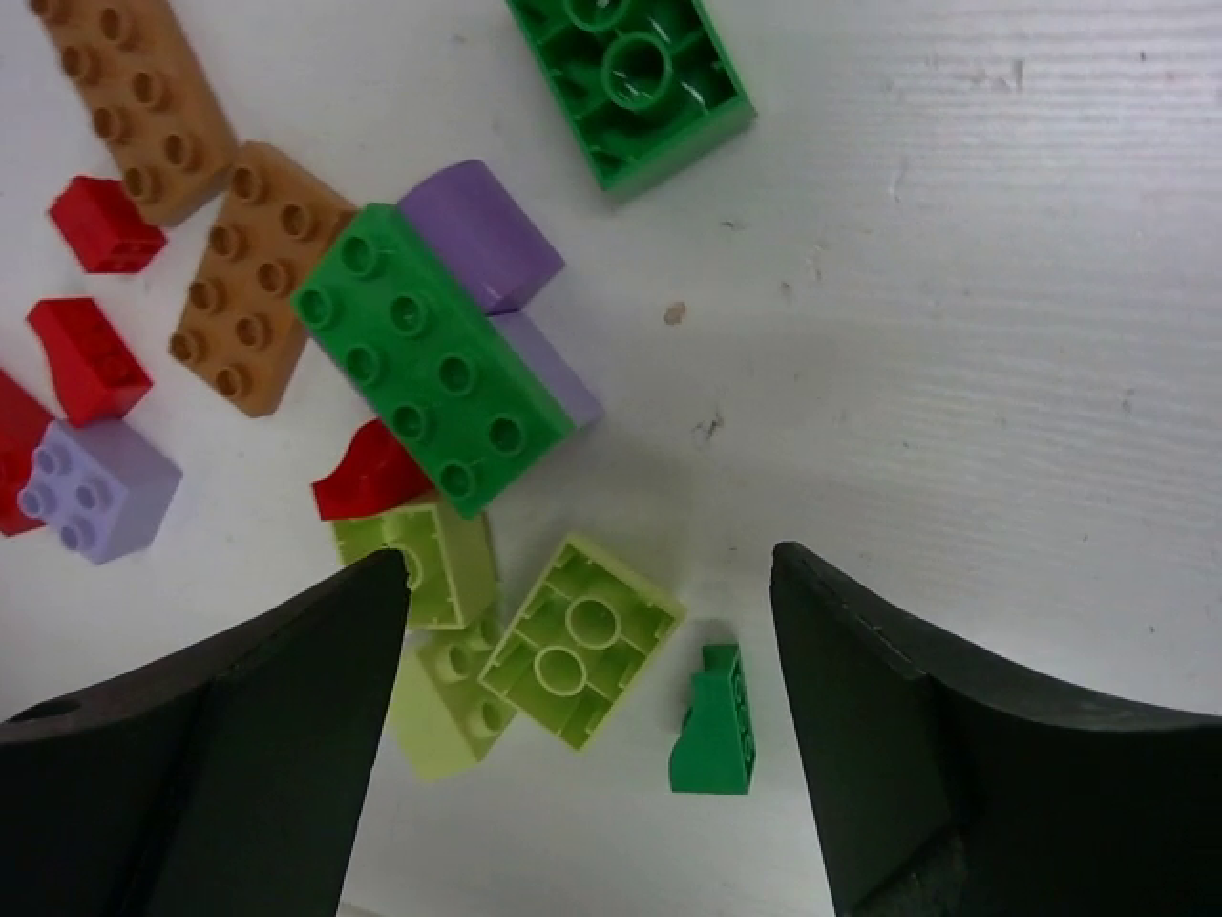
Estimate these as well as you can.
Before the grasp: does the lime brick at (x=592, y=621) fit within a 2 inches grip aperture? Write 1 for yes and 0 for no.
Answer: 1
Measure the straight-line distance from the lime brick at (x=592, y=621) to the lilac brick at (x=100, y=486). A rough figure will do. Don't use digits.
Answer: Six inches.
